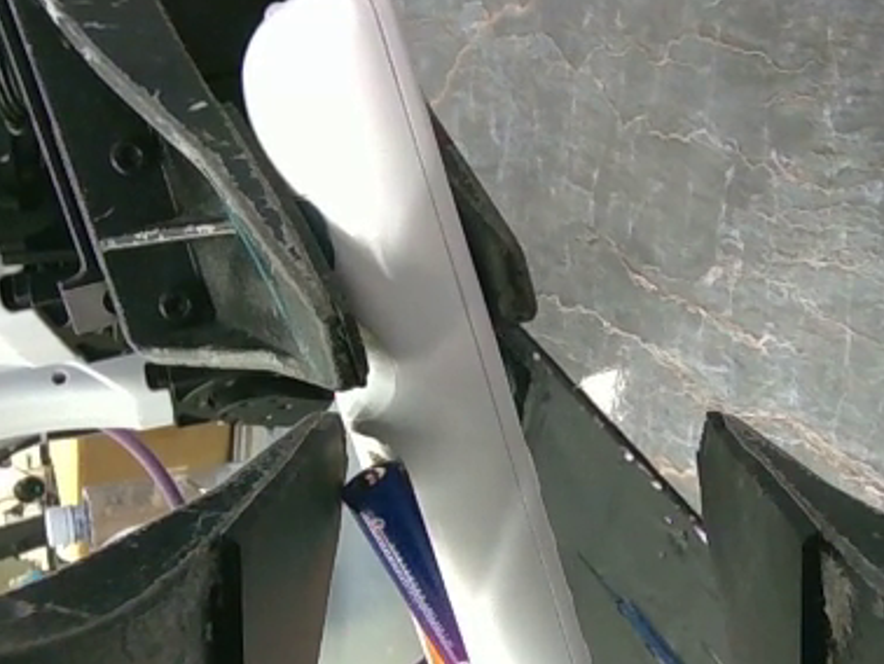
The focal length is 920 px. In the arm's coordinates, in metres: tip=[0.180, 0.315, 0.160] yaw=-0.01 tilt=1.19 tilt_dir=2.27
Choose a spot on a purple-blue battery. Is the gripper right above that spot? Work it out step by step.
Purple-blue battery: at (380, 499)
Going straight down, the gripper lands at: (520, 431)
Gap right in the image: about -0.009 m
Gap up in the image: about -0.010 m
Image right, in the arm's axes = (cos(yaw), sin(yaw)) = (cos(-0.01), sin(-0.01)) = (1.000, -0.010)
Image up, in the arm's axes = (-sin(yaw), cos(yaw)) = (0.010, 1.000)
Move = gap right * image right + gap up * image up = -0.009 * (1.000, -0.010) + (-0.010) * (0.010, 1.000) = (-0.009, -0.010) m
New position = tip + move = (0.180, 0.315) + (-0.009, -0.010) = (0.171, 0.305) m
Distance to move = sqrt((-0.009)^2 + (-0.010)^2) = 0.013 m
Lined up (within 0.02 m)? 0.013 < 0.02, so yes
